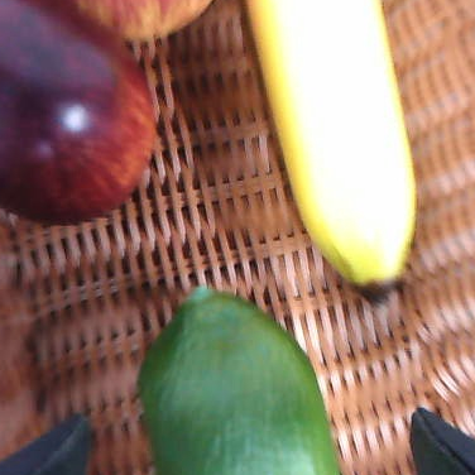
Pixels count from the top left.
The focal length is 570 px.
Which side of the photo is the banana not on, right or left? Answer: Left
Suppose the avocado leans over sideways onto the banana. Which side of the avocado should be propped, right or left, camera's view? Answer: Right
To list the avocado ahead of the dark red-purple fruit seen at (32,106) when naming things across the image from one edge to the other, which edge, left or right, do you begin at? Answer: Right
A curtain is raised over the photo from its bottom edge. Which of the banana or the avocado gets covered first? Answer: The avocado
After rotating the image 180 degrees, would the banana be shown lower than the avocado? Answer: Yes
